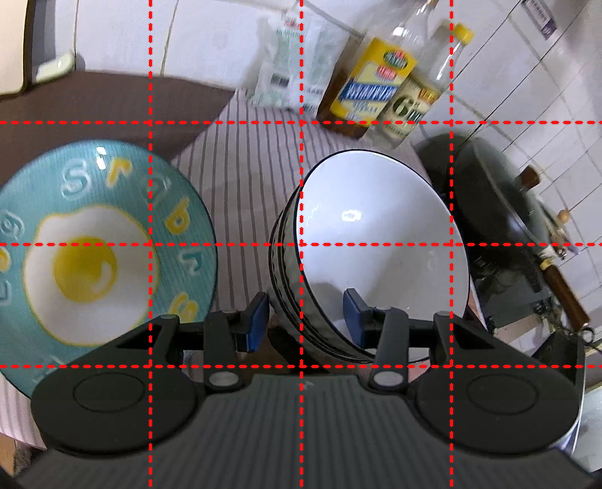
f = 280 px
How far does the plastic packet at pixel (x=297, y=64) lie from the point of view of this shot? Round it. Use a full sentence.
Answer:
Relative to the camera, the plastic packet at pixel (x=297, y=64) sits at a depth of 32 centimeters.
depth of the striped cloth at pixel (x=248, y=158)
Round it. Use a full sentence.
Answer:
The striped cloth at pixel (x=248, y=158) has a depth from the camera of 30 centimeters.
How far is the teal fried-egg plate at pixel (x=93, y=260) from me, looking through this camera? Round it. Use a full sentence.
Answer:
From the lens, the teal fried-egg plate at pixel (x=93, y=260) is about 16 centimeters away.
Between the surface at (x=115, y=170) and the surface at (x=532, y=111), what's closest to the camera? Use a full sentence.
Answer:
When the surface at (x=115, y=170) and the surface at (x=532, y=111) are compared by distance to the camera, the closer is the surface at (x=115, y=170).
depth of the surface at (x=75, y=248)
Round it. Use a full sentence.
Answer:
Along the camera's viewing axis, the surface at (x=75, y=248) is 15 centimeters out.
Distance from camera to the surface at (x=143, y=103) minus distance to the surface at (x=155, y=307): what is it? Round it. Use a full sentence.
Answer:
The surface at (x=143, y=103) is farther from the camera than the surface at (x=155, y=307) by 12 centimeters.
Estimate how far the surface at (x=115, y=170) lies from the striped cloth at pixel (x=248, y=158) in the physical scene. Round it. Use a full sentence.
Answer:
The striped cloth at pixel (x=248, y=158) and the surface at (x=115, y=170) sit about 15 centimeters from each other.
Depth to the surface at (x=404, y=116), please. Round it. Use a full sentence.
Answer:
Seen from the camera, the surface at (x=404, y=116) lies at a depth of 39 centimeters.
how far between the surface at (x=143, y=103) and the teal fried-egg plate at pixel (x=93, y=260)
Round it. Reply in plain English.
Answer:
Straight-line distance, the surface at (x=143, y=103) to the teal fried-egg plate at pixel (x=93, y=260): 22 centimeters.
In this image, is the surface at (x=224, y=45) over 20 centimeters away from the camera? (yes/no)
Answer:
yes
